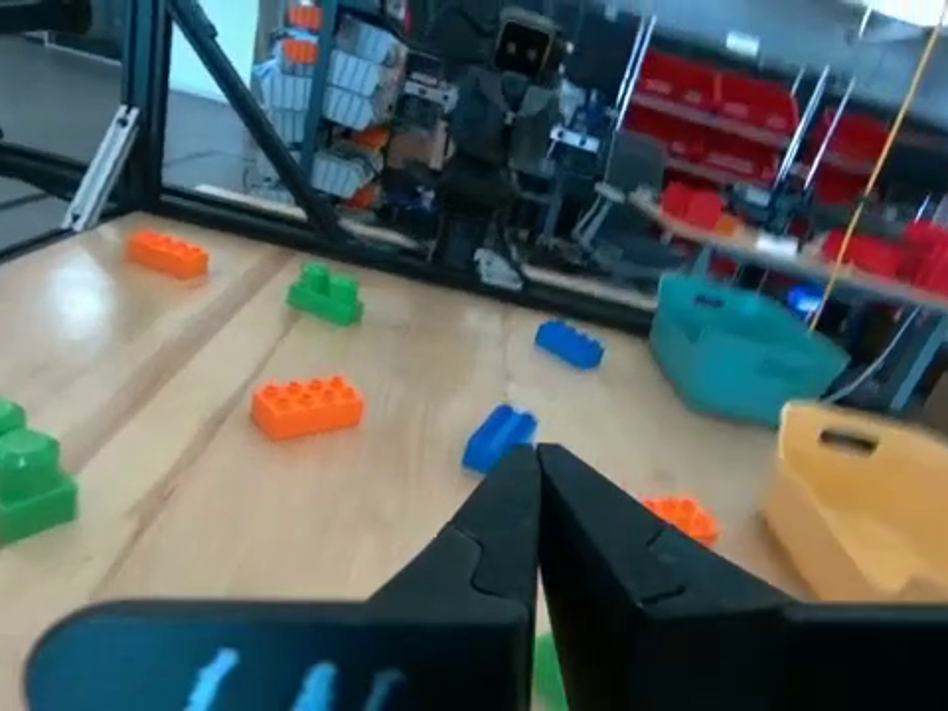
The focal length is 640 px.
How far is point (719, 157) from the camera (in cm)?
378.4
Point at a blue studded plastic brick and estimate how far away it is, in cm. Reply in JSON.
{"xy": [510, 425], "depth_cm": 43.1}
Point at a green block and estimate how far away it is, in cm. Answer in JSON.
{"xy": [0, 457], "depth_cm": 26.5}
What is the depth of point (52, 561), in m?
0.264
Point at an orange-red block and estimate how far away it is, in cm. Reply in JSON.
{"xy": [303, 407], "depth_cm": 38.6}
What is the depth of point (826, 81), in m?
3.918
